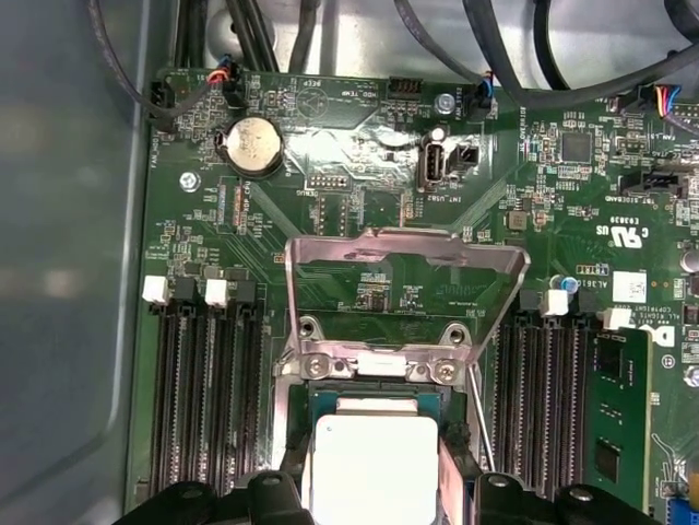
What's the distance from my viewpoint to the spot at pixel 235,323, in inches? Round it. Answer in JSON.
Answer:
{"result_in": 6}
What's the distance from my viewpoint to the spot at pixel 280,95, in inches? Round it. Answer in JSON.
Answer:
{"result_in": 6}
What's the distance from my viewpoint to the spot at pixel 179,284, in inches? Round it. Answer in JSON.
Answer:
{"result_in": 6}
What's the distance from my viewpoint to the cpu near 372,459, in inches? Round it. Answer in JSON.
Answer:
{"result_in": 6}
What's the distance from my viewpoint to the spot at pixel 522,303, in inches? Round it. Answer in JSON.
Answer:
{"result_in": 6}
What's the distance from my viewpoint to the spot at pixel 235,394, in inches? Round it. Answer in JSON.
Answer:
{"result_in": 6}
